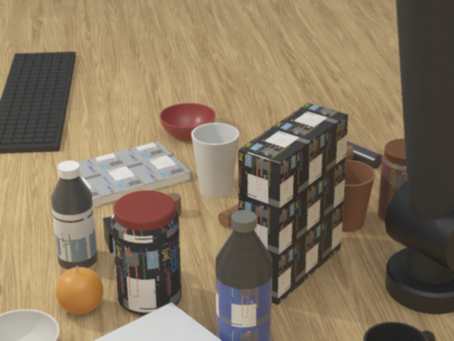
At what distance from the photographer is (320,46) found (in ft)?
7.163

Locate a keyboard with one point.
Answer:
(35, 101)

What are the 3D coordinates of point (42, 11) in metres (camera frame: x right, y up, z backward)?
(-0.445, 0.382, -2.390)

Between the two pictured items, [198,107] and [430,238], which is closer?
[430,238]

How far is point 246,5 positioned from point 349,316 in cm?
123.2

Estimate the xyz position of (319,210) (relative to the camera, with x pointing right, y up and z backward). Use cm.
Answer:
(13.0, -5.6, -139.2)

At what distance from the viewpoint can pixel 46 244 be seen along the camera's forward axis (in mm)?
1507

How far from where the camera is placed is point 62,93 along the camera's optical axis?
1941mm

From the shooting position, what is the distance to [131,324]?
1.274 meters

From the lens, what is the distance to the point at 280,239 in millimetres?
1319

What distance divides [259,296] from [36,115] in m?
0.800

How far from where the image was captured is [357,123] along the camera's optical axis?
1852mm

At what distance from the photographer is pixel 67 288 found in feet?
4.343

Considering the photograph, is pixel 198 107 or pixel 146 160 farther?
pixel 198 107

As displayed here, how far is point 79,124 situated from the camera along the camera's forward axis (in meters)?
1.860

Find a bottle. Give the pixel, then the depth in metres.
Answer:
(73, 219), 1.404 metres

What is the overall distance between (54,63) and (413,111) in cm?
105.4

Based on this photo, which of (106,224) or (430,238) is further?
(106,224)

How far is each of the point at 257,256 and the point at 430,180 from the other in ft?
0.816
